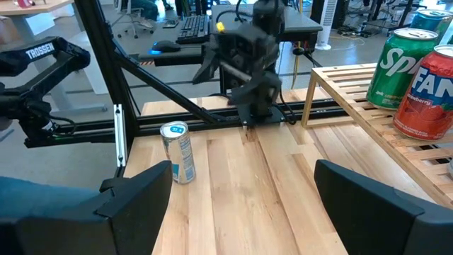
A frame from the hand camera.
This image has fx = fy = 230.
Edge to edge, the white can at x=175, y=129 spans 48 millimeters.
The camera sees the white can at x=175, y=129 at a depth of 429 millimeters.
